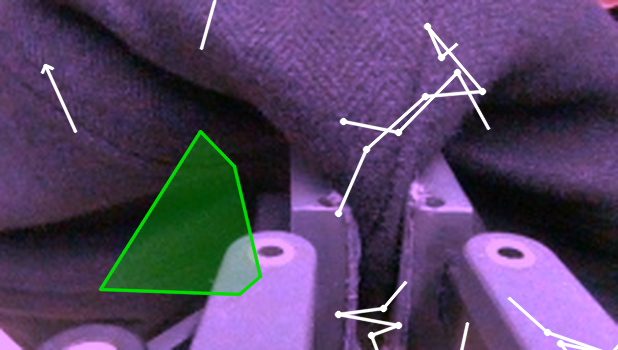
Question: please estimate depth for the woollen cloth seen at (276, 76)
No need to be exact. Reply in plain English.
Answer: It's about 79 millimeters away.

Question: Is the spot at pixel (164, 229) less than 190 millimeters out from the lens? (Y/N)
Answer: Y

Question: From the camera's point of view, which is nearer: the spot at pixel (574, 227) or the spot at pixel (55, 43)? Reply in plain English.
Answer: The spot at pixel (55, 43) is closest.

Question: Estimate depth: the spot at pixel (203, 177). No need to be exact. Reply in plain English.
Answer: The spot at pixel (203, 177) sits about 104 millimeters away.

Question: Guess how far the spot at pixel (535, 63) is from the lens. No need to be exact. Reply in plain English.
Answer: Maybe 90 millimeters.

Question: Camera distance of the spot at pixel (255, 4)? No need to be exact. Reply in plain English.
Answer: The spot at pixel (255, 4) sits about 82 millimeters away.

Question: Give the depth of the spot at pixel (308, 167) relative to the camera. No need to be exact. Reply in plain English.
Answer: Its depth is about 90 millimeters.

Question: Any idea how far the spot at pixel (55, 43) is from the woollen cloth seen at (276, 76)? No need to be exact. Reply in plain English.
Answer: roughly 37 millimeters

